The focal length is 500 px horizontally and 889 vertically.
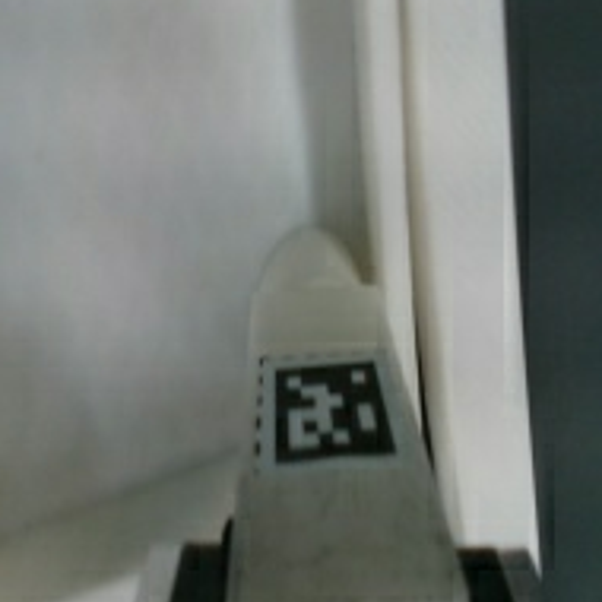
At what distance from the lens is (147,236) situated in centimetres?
14.4

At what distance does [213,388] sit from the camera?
0.15 meters

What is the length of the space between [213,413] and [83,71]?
66 mm

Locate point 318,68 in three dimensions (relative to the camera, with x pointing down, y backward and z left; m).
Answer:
(-0.036, -0.139, -0.005)

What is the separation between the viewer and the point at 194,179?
0.14m

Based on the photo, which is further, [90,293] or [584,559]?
[584,559]

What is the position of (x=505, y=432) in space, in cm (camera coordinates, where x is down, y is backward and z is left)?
(1.9, -13.1, -5.4)

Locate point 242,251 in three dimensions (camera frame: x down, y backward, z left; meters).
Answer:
(-0.008, -0.147, 0.017)

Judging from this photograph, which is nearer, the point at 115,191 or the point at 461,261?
the point at 461,261

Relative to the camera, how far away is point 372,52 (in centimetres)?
11.2

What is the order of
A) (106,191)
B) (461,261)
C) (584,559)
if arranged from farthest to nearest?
(584,559)
(106,191)
(461,261)

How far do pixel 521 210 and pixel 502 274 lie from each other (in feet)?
0.12

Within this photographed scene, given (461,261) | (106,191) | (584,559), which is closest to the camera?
(461,261)

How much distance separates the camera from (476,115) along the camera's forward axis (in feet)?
0.37

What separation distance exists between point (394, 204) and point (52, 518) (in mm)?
120

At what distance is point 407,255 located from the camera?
12.4 centimetres

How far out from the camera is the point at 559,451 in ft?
0.56

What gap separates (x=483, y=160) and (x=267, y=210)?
0.196ft

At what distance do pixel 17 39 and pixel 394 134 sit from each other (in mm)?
98

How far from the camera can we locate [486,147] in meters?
0.12

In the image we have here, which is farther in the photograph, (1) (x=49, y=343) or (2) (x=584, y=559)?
(2) (x=584, y=559)

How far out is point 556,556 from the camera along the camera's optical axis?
0.588 feet

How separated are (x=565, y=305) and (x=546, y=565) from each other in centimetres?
5.7
